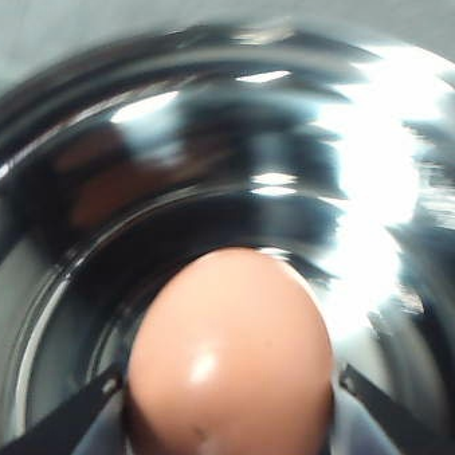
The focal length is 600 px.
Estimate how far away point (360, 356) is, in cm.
26.6
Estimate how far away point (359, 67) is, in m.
0.205
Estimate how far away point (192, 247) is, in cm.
27.8
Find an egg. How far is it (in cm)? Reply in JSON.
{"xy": [228, 396], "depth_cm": 10.4}
